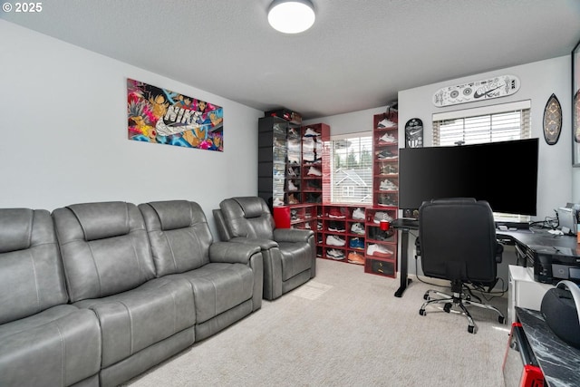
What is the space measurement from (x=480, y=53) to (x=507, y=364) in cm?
259

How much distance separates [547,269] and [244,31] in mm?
2758

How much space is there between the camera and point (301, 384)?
167 centimetres

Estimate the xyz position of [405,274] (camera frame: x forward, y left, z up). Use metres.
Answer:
(3.18, -1.38, -0.96)

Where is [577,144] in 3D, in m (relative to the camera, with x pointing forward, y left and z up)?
(2.41, -2.60, 0.44)

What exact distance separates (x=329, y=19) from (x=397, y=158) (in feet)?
7.82

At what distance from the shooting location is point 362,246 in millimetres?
4238

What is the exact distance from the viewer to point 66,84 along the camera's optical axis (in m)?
2.30

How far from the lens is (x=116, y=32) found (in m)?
2.16

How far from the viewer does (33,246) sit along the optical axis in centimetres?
181

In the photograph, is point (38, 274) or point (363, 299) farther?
point (363, 299)

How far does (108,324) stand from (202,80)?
2633 mm

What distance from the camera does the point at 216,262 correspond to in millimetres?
2764

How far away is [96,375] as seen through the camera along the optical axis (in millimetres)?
1534

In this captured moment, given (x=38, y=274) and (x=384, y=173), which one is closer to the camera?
(x=38, y=274)

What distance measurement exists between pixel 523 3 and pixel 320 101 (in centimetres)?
242

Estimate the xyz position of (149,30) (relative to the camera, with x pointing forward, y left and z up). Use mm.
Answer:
(2143, 1127, 1313)

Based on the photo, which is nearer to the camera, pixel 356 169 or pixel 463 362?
pixel 463 362

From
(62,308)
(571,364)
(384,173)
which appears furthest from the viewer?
(384,173)

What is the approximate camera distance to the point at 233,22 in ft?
6.70

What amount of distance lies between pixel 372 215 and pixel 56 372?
3.56 m

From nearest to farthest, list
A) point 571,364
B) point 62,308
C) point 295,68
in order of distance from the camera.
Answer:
1. point 571,364
2. point 62,308
3. point 295,68

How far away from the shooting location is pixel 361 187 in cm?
456
